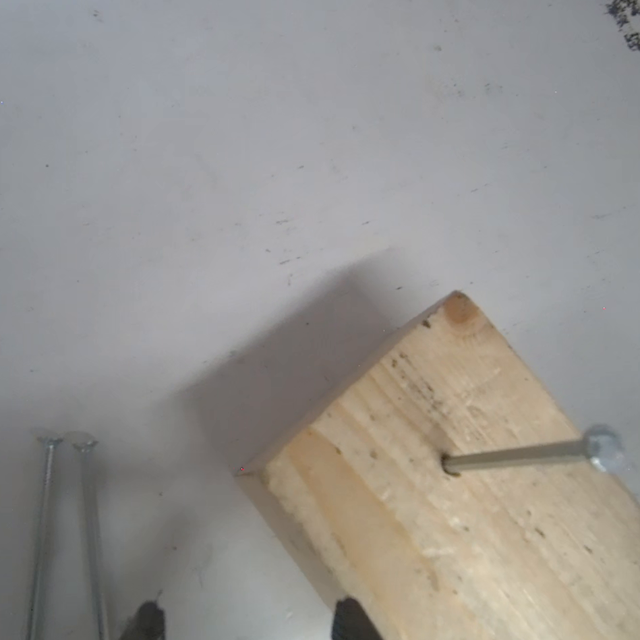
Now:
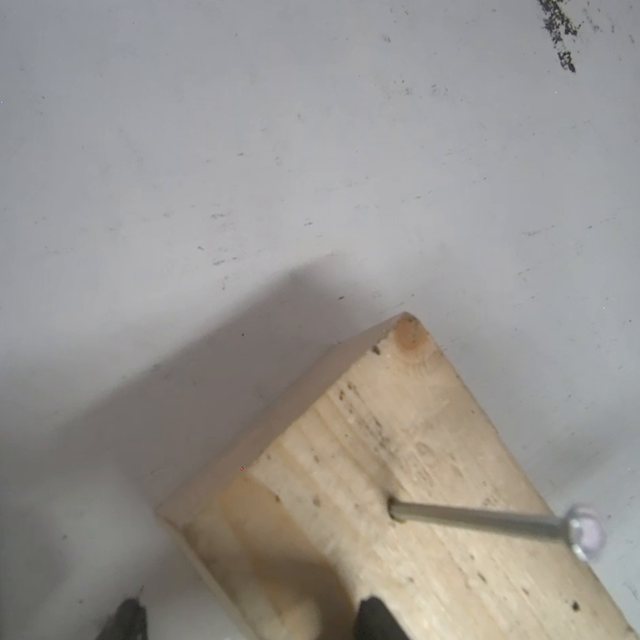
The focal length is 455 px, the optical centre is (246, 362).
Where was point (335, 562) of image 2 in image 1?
[392, 507]
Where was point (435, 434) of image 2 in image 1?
[488, 399]
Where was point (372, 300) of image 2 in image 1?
[430, 288]
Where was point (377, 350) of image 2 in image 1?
[428, 324]
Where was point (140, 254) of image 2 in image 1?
[216, 259]
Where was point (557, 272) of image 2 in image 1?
[631, 253]
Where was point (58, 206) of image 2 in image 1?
[149, 223]
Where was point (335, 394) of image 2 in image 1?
[388, 363]
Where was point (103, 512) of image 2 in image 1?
[191, 475]
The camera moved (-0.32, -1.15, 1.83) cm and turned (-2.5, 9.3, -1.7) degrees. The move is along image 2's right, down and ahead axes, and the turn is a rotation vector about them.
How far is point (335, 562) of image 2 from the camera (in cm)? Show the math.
In image 1: (392, 507)
Lens distortion: small, but non-square pixels can throw off triangulation
Estimated depth ≈ 9.8 cm
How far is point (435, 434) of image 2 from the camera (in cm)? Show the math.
In image 1: (488, 399)
Lens distortion: small
With the camera's turn undone = (488, 399) rotated by (2.5, -9.3, 1.7) degrees = (399, 383)
Parallax in y = 383 - 434 = -51 px
Pixels from centre = 383 - 362 = 21 px
Depth = (focal length × move down - pixels from centre × move ahead) / parallax = (455 × (-1.15) - 21 × 1.83) / (-51) = (-523.25 - 38.43) / (-51) = -561.68 / (-51) = 11.0 cm
